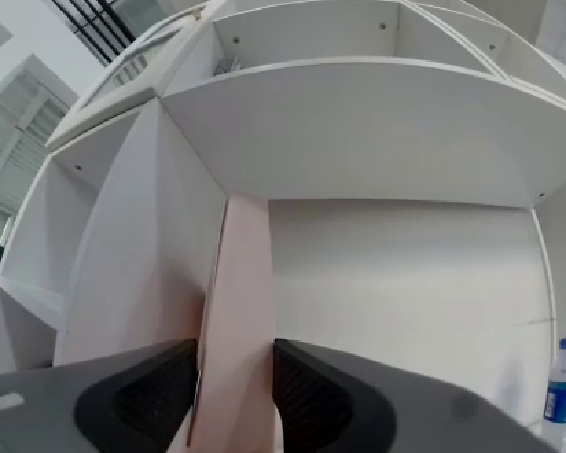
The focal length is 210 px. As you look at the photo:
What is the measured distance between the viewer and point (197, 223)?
281mm

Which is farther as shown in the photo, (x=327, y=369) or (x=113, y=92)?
(x=113, y=92)

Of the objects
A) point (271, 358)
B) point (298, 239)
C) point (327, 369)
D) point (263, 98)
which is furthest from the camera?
point (298, 239)

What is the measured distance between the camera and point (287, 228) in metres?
0.403

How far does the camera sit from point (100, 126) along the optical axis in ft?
0.658

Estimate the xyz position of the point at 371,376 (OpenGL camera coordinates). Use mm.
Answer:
(31, -47, -57)

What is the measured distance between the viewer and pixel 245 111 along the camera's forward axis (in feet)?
0.734

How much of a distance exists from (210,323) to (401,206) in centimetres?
40.6

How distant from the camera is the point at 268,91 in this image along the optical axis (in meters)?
0.201

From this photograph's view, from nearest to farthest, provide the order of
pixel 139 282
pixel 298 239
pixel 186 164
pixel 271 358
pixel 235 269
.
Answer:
pixel 271 358 < pixel 235 269 < pixel 139 282 < pixel 186 164 < pixel 298 239

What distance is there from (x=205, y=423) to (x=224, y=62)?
0.520 metres

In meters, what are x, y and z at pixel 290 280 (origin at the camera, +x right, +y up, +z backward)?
(0.015, -0.095, -0.361)

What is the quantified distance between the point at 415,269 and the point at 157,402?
1.305ft

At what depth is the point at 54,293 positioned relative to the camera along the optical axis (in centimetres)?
21.8

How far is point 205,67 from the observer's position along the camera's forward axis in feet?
0.983

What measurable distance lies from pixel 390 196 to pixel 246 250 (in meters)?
0.332

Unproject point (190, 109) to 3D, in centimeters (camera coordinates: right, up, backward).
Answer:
(-10.4, 14.2, -21.3)

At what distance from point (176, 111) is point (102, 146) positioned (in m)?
0.140

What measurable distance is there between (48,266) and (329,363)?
17.51 inches

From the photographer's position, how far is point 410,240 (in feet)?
1.185

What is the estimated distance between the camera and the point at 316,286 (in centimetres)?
35.2

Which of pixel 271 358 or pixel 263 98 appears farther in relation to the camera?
pixel 263 98

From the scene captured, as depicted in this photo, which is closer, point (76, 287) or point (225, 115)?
point (76, 287)
